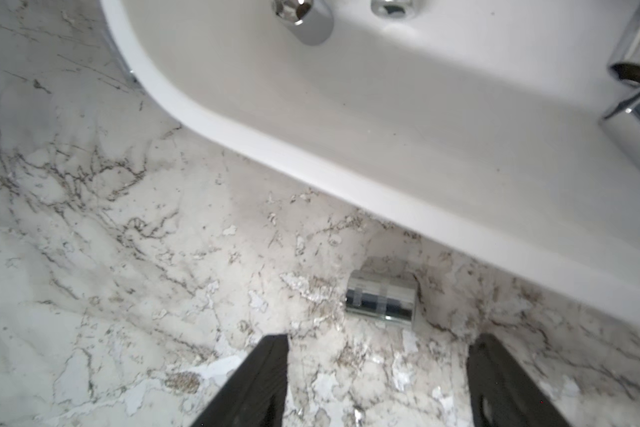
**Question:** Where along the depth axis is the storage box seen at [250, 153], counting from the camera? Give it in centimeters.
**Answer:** It's about 6.9 cm away.

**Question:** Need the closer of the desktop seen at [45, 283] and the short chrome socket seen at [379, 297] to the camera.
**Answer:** Looks like the short chrome socket.

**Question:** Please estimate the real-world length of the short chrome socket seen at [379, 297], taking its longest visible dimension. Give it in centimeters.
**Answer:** It measures roughly 2.5 cm.

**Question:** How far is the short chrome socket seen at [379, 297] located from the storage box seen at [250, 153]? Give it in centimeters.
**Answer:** Roughly 7.1 cm.

